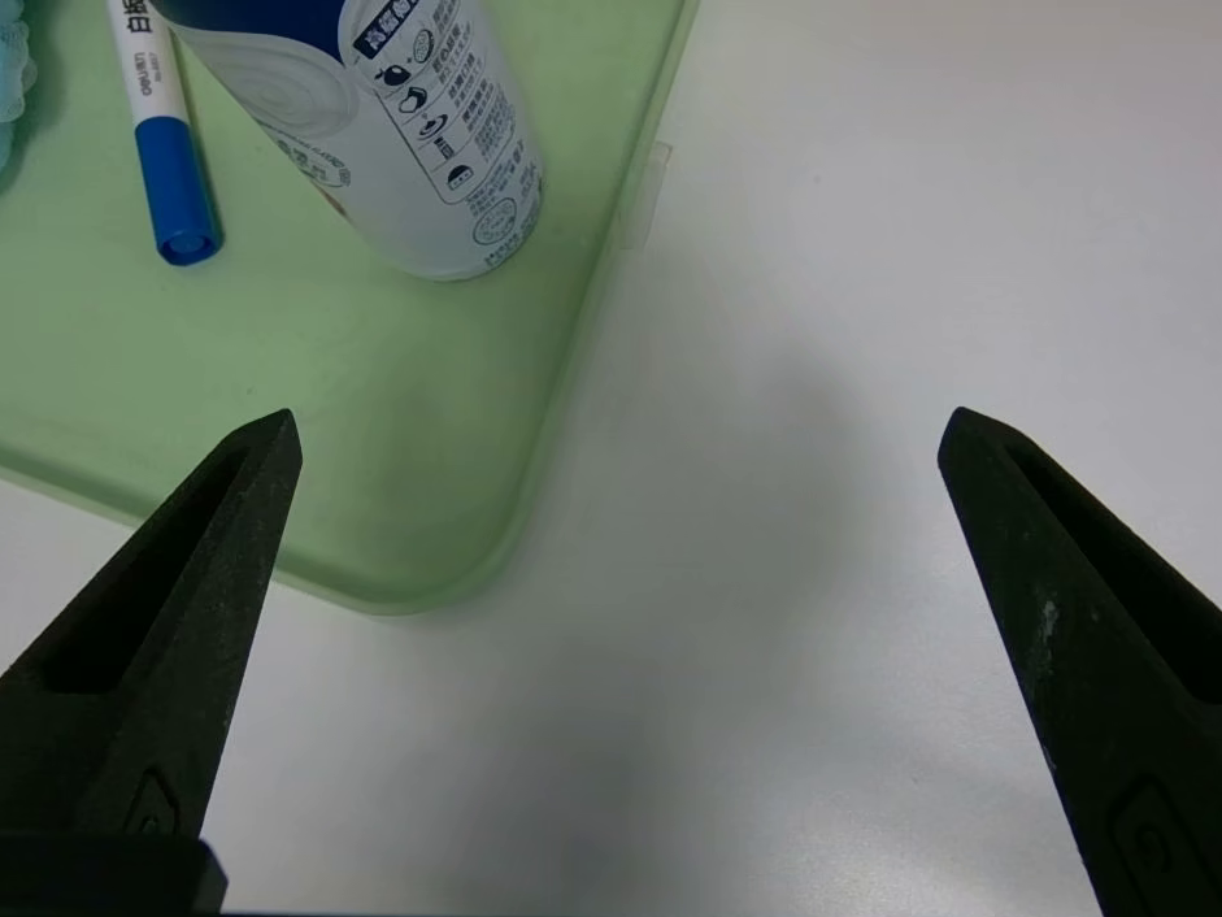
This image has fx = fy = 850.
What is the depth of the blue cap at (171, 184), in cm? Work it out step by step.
Actual size ≈ 4.0 cm
Edge pixels: (152, 119), (195, 262)
Apparent size = √((195 - 152)² + (262 - 119)²) = 149 px
Depth = focal length × actual size / apparent size = 850 × 4.0 / 149 = 22.8 cm
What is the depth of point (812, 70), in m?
0.217
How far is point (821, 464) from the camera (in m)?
0.201
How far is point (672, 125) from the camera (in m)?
0.222
